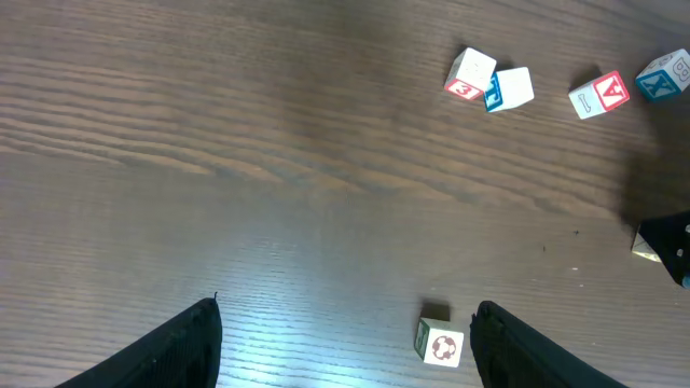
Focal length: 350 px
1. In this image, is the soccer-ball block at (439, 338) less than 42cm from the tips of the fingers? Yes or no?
yes
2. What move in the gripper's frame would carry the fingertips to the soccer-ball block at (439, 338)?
right 7.6cm; down 16.2cm; forward 13.6cm
